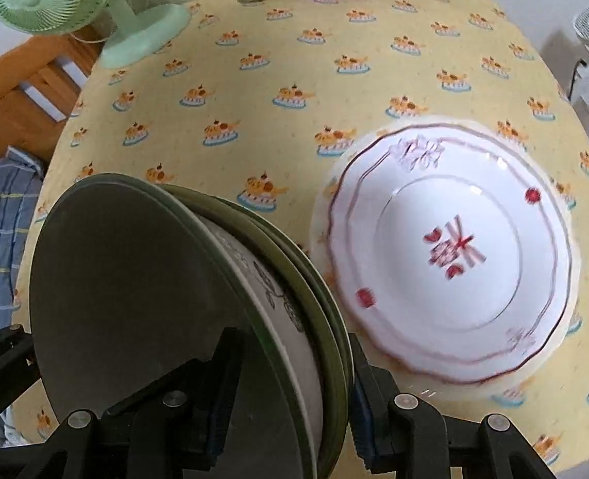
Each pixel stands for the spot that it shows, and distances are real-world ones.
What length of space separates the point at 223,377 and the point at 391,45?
1.284ft

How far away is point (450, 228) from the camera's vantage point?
21.0cm

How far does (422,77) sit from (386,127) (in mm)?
133

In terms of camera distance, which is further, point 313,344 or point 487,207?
point 487,207

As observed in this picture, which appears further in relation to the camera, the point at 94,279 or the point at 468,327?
the point at 468,327

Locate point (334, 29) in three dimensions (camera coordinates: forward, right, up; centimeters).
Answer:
(34.6, 5.3, 27.5)

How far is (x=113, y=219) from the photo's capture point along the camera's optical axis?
3.97 inches

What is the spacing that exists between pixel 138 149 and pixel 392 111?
0.900ft

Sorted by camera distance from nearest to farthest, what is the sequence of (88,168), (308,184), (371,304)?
(371,304) < (308,184) < (88,168)

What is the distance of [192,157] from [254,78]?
0.397 ft

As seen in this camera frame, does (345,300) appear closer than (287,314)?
No

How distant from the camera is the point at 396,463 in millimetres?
61

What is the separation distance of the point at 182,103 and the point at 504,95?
0.374m

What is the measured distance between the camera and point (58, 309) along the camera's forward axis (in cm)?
10.4

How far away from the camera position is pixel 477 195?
213 mm

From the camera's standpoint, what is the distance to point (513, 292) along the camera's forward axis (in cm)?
18.4

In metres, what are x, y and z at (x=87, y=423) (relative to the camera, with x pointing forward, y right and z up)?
(0.058, -0.053, -0.046)

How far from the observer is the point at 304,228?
0.253m

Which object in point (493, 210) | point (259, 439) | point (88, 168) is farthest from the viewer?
point (88, 168)

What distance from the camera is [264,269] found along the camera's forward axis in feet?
0.279

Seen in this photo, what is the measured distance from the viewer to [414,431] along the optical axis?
61 millimetres

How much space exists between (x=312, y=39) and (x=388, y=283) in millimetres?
318

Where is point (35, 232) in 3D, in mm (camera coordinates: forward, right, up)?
(308, -330, 15)
